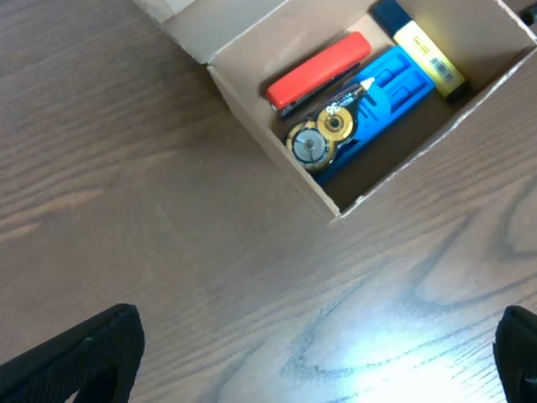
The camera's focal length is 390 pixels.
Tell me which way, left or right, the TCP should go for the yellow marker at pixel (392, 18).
I'm going with right.

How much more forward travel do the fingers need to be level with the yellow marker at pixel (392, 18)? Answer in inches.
Looks like 12.7 in.

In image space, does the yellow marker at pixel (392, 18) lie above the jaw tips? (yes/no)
Yes.

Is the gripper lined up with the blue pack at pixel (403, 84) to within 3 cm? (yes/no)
No

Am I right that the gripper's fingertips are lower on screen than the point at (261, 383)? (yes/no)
No.

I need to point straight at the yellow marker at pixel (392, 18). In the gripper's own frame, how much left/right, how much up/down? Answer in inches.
Go 2.8 in to the right and 2.3 in up.

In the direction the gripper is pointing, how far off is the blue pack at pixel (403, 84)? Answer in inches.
10.9 in along the approach axis.

